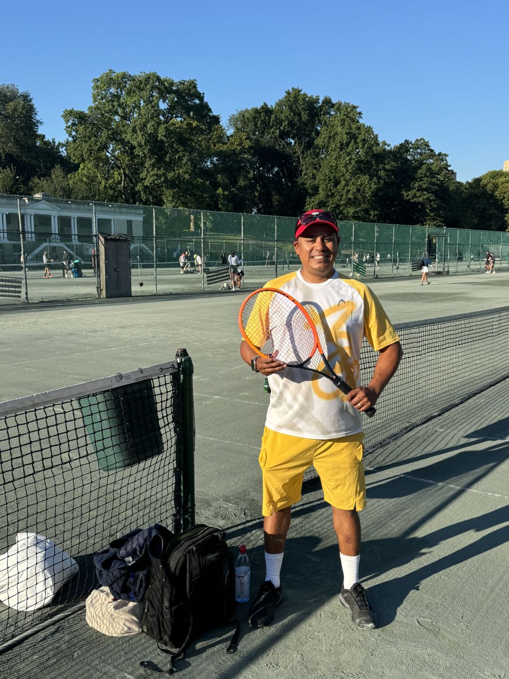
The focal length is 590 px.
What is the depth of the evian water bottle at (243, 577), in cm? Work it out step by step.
Endpoints: (242, 544), (242, 603)
True size ≈ 31.1 cm
Size in pixels = 603 − 544 = 59 px
Depth = focal length × true size / size in pixels = 590 × 31.1 / 59 = 311.0 cm
